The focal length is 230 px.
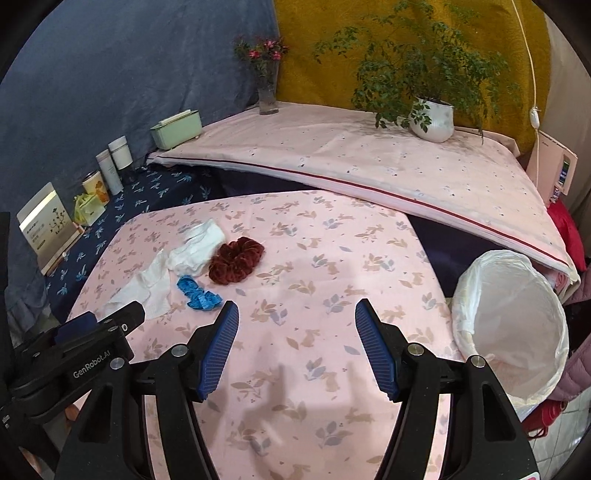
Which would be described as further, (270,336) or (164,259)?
(164,259)

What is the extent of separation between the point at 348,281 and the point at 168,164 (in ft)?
2.664

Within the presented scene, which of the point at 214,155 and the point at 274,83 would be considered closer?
the point at 214,155

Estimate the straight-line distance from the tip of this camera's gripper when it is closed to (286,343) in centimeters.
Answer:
13.3

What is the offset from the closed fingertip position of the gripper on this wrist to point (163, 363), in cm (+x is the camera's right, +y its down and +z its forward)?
(-5.0, 0.5, -6.5)

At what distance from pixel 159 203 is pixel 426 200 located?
0.685m

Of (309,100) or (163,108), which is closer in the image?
(163,108)

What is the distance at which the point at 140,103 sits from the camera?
0.624 m

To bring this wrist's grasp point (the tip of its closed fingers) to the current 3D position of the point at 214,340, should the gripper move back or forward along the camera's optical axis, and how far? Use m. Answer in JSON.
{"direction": "back", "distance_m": 0.046}

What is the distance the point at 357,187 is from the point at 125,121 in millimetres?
916

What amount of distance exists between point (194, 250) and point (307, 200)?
0.228 metres

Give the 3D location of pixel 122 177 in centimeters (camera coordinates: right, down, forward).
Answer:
(-72.8, -29.7, 71.5)

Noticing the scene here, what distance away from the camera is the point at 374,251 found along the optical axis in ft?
1.068

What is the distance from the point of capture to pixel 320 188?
1.506 feet

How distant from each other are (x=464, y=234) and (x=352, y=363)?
16.00 inches

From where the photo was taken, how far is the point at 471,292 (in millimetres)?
230

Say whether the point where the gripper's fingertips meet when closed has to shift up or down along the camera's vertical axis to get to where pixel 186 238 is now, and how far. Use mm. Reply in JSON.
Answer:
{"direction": "up", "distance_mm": 54}

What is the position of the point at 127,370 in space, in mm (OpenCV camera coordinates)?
(-63, 45, 58)

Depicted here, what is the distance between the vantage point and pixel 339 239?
13.84 inches

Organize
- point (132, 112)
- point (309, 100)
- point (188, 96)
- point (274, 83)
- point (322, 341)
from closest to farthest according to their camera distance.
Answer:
point (322, 341) → point (132, 112) → point (188, 96) → point (274, 83) → point (309, 100)

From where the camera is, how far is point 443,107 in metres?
0.490

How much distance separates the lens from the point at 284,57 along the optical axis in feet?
2.720

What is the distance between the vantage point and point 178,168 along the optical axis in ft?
2.433

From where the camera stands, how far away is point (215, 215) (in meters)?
0.429

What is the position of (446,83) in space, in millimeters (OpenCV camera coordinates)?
(397, -440, 389)

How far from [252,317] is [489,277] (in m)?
0.382

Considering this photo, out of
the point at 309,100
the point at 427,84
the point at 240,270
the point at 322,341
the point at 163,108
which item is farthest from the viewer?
the point at 309,100
